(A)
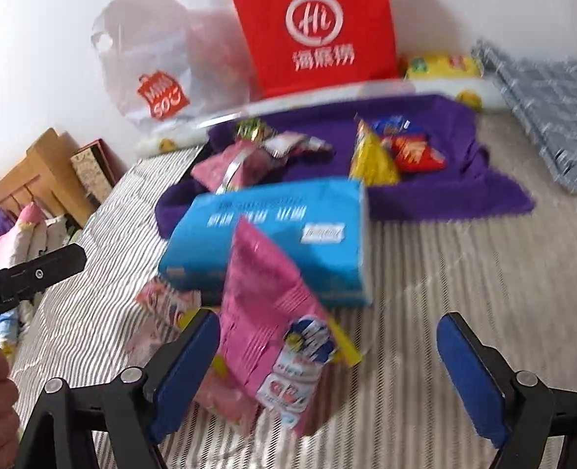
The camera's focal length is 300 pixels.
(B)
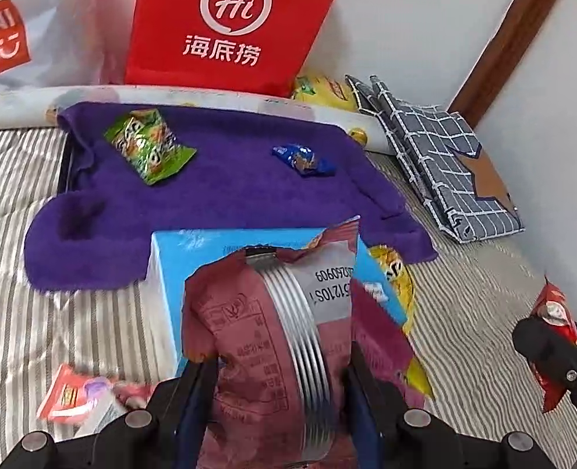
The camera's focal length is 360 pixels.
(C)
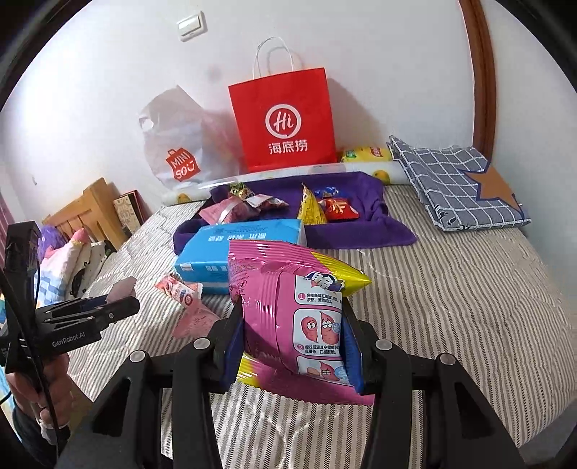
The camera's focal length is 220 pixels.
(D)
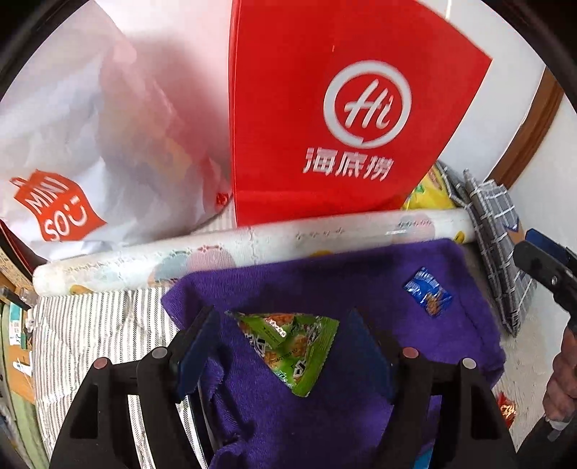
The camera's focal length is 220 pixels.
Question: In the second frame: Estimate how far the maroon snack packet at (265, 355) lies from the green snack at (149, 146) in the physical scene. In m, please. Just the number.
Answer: 0.267

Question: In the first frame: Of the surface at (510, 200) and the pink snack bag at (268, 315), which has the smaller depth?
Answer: pink snack bag at (268, 315)

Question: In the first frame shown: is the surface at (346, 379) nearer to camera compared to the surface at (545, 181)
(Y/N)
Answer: Y.

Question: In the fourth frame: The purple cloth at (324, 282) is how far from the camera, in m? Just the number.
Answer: 0.208

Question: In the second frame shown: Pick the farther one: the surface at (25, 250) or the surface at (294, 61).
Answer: surface at (294, 61)

